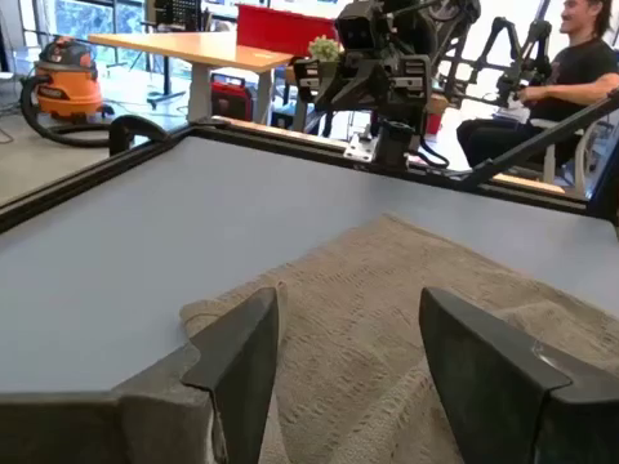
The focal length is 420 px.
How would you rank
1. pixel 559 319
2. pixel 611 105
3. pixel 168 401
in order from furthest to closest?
pixel 611 105, pixel 559 319, pixel 168 401

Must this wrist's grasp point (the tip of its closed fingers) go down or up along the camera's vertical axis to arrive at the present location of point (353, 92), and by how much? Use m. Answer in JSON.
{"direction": "up", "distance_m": 0.191}

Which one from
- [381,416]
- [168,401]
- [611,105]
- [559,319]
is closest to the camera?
[168,401]

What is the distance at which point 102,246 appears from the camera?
0.429m

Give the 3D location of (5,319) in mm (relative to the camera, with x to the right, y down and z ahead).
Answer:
(-236, 68, 321)

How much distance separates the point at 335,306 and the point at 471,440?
0.310 m

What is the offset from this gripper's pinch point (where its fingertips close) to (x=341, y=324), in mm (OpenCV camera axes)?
(17, 61, 256)

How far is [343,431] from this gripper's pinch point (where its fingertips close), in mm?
193

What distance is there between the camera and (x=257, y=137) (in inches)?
33.33

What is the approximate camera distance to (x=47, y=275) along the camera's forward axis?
0.375 meters

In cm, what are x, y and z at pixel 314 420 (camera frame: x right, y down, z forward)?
(0.3, 12.4, 27.2)

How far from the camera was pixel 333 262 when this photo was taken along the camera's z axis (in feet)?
1.500

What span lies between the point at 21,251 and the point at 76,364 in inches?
6.84

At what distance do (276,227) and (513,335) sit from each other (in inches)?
17.90

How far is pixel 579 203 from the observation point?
767 millimetres

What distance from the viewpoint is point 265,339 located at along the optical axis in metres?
0.087

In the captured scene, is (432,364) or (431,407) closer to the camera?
(432,364)

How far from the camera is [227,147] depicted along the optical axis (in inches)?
30.37

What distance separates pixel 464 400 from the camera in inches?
3.21

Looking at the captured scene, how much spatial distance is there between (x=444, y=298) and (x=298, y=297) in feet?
0.986

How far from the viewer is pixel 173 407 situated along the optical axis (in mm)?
46

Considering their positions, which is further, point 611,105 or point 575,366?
point 611,105

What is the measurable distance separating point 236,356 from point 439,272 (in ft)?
1.420

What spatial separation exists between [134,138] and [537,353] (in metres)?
0.768

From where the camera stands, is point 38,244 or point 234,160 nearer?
point 38,244

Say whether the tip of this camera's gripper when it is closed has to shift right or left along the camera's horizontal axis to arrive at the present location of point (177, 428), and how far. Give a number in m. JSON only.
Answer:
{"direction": "left", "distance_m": 0.025}

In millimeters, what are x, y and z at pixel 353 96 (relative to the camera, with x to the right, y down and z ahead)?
(55, -169, 519)
